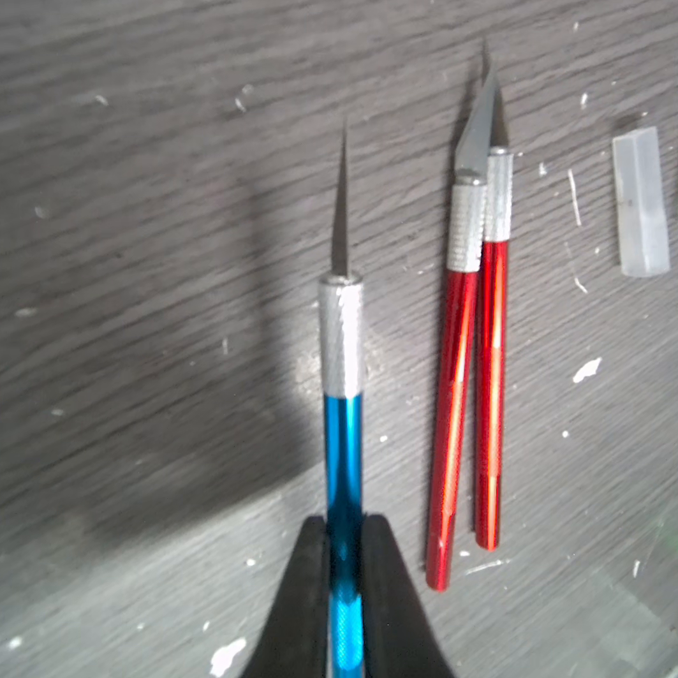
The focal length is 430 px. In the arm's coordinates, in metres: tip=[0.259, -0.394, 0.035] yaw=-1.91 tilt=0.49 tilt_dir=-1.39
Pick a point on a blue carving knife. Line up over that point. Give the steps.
Blue carving knife: pixel (341, 398)
Going straight down, the gripper lands at: (307, 494)
Gap right in the image ≈ -0.002 m
Gap up in the image ≈ 0.036 m
Image right, in the arm's axes = (cos(yaw), sin(yaw)) = (cos(-1.91), sin(-1.91)) = (-0.333, -0.943)
Image up, in the arm's axes = (-sin(yaw), cos(yaw)) = (0.943, -0.333)
Move = gap right · image right + gap up · image up = -0.002 · (-0.333, -0.943) + 0.036 · (0.943, -0.333) = (0.035, -0.010) m
Goal = tip + move = (0.259, -0.394) + (0.035, -0.010) = (0.294, -0.404) m
Distance to move = √(0.035² + (-0.010)²) = 0.036 m
Lined up to begin with (within 0.02 m)? 0.036 ≥ 0.02, so no
